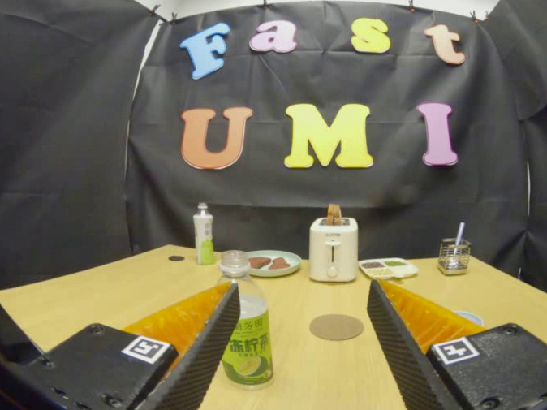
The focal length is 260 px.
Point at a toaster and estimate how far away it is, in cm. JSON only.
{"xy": [333, 249], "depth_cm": 61.8}
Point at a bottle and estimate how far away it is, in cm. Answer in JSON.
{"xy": [246, 327], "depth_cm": 19.5}
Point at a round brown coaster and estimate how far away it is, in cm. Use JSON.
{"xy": [337, 327], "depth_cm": 36.8}
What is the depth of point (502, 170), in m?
0.881
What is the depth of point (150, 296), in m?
0.418
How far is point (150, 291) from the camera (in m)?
0.445
